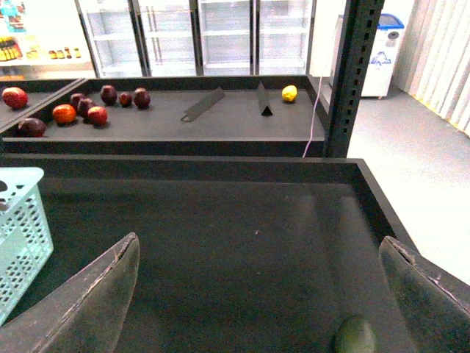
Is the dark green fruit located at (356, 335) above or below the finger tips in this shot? The dark green fruit located at (356, 335) appears below the finger tips in the shot.
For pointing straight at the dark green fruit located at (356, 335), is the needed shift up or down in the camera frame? Seen from the hand camera, aiming at the dark green fruit located at (356, 335) calls for a shift down.
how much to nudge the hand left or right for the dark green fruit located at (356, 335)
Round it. The sideways correction needed to align the end effector with the dark green fruit located at (356, 335) is 17 cm right.
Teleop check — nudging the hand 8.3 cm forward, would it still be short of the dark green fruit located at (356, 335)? Yes.
